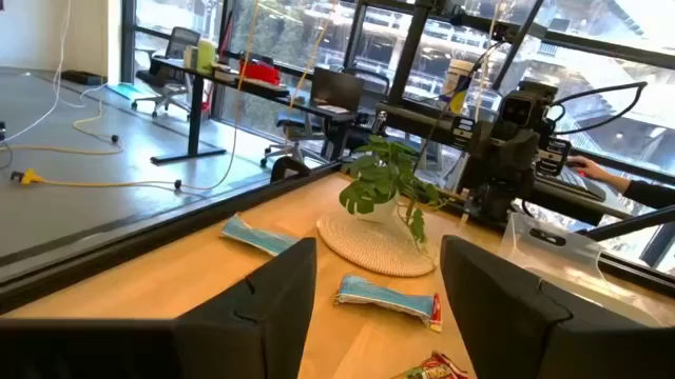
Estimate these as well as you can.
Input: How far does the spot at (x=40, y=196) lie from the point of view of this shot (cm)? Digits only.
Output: 189.8
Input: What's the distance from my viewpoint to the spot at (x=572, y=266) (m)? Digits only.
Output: 0.584
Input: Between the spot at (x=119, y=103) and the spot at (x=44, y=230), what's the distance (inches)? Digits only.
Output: 108.6
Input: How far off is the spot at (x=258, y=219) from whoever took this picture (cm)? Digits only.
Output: 50.5
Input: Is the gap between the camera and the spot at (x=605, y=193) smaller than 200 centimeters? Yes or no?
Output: Yes
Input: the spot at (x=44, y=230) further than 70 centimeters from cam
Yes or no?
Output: Yes
